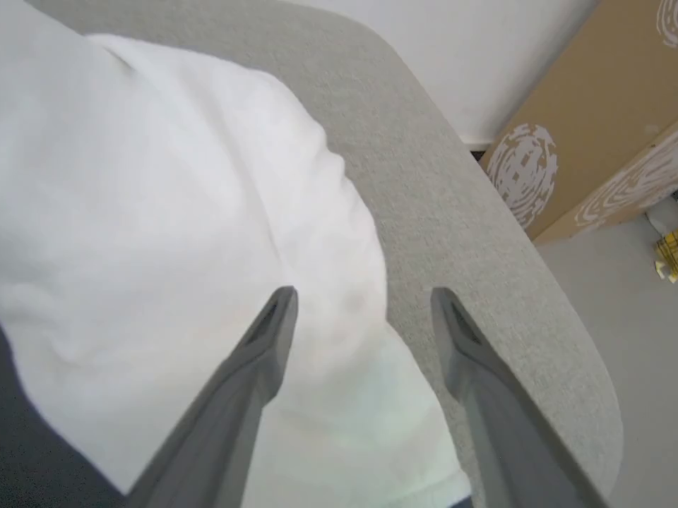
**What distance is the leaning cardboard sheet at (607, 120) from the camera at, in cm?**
64.6 centimetres

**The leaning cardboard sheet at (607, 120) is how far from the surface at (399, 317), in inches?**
29.3 inches

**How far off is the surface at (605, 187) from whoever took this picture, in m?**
0.685 metres

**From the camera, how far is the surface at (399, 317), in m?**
0.190 metres

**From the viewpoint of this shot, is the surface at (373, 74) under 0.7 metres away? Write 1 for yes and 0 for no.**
1

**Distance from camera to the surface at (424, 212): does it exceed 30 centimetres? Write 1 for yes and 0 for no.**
0

